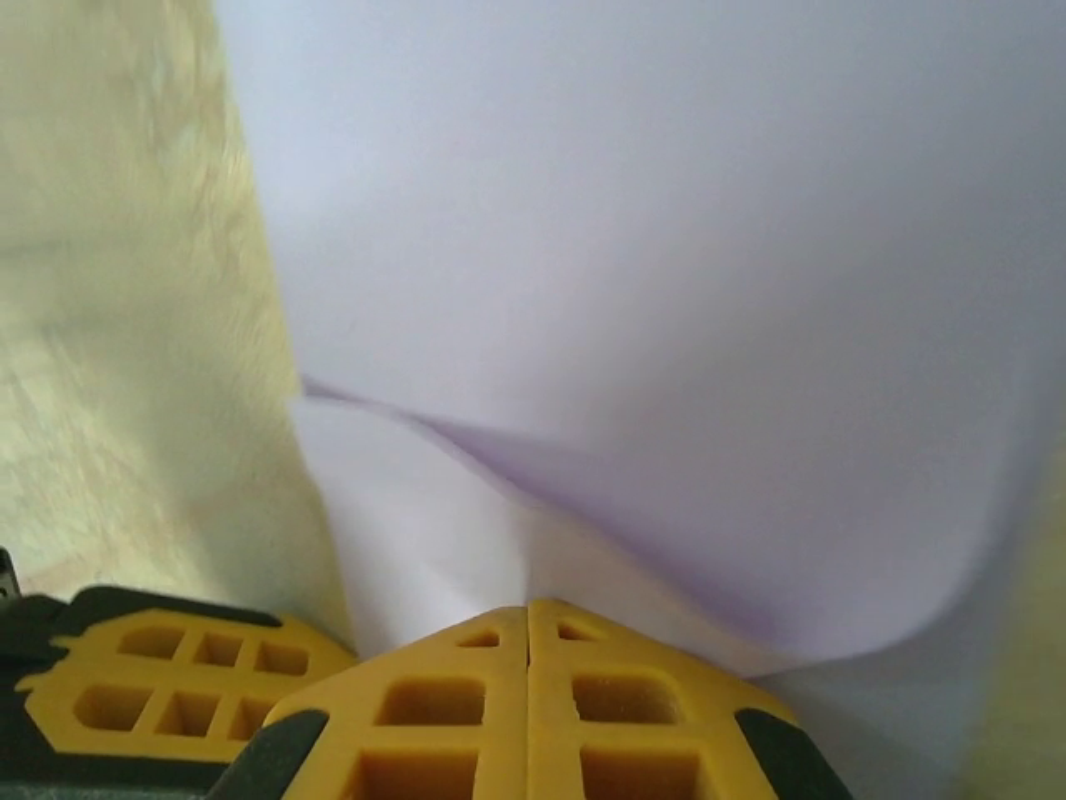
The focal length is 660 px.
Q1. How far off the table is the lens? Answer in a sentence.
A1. The camera is 0.056m above the table.

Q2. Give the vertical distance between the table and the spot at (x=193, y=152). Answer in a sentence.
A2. Measured up from the table, the spot at (x=193, y=152) is at 0.000m.

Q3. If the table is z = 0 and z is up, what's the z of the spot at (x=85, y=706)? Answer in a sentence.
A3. Relative to the table, the height of the spot at (x=85, y=706) is 0.044m.

